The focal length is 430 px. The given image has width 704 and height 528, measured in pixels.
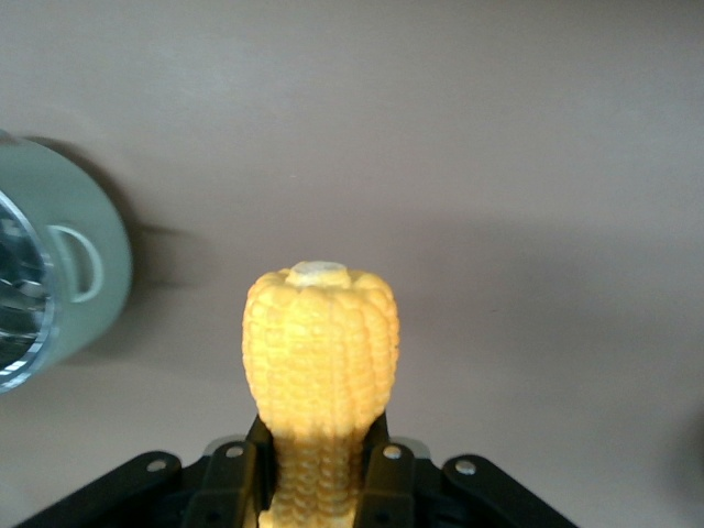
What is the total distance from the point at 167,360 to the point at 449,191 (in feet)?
1.311

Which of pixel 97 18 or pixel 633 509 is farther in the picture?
pixel 633 509

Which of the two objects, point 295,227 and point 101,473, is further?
point 101,473

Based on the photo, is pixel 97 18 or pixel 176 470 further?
pixel 97 18

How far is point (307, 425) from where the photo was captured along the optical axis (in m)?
0.124

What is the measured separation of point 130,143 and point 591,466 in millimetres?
684

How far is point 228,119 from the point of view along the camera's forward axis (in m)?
0.448

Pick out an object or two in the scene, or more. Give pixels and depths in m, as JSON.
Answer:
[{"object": "cob", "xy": [320, 352], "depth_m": 0.119}]

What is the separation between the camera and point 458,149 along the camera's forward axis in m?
0.444

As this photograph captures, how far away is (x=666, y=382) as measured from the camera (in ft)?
1.663

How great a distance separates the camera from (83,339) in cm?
43.8

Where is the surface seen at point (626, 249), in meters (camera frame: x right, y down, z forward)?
(0.298, -0.018, 0.464)

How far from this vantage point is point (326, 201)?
467 millimetres

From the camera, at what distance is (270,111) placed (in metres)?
0.443

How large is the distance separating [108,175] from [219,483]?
46.8cm

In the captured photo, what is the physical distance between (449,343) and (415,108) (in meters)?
0.269

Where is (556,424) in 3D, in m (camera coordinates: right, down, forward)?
(0.253, 0.199, 0.531)

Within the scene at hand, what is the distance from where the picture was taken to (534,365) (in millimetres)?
509
